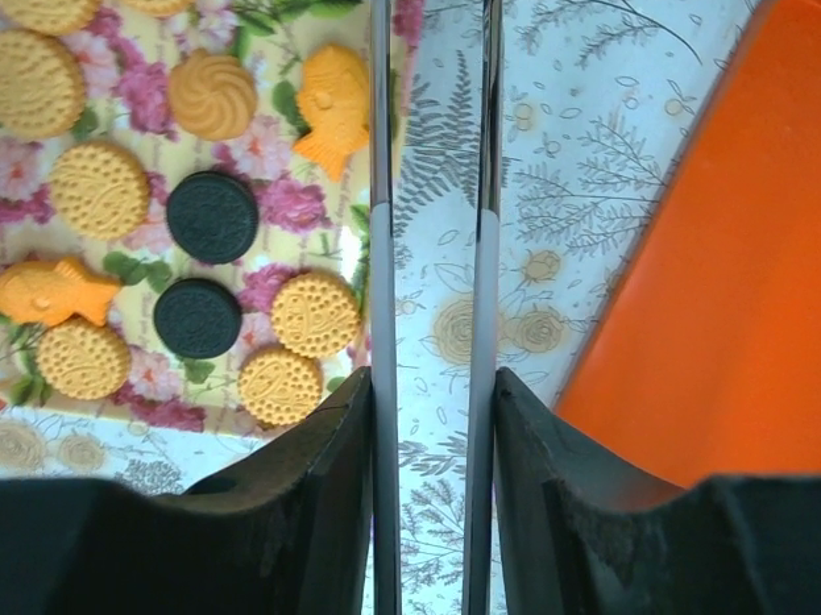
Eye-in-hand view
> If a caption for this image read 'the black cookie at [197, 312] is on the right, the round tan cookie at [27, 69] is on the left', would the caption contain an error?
no
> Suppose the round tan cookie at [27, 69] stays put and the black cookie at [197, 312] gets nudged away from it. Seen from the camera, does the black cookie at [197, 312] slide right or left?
right
